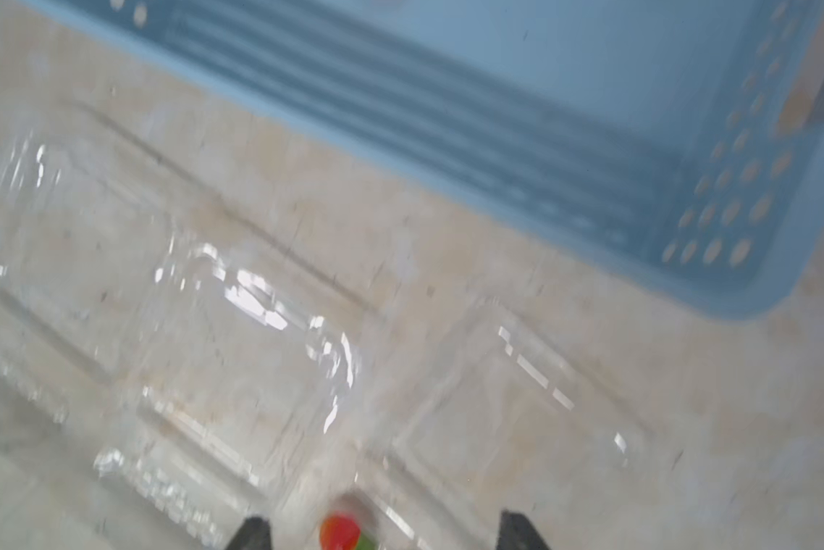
Relative to the gripper, is the light blue basket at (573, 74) on the left? True or false?
false
How far is the light blue basket in front of your fingers, counting only the direction they point? In cm, please.
17.2cm
